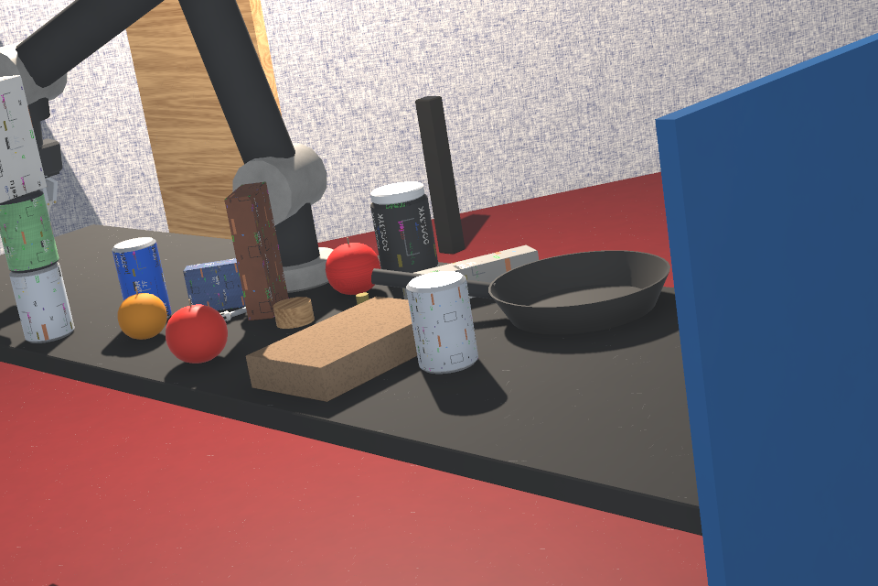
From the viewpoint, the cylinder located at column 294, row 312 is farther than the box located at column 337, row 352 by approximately twenty-seven centimetres.
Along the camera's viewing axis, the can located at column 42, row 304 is two hundred seventeen centimetres out.
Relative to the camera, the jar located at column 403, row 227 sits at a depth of two hundred eighteen centimetres.
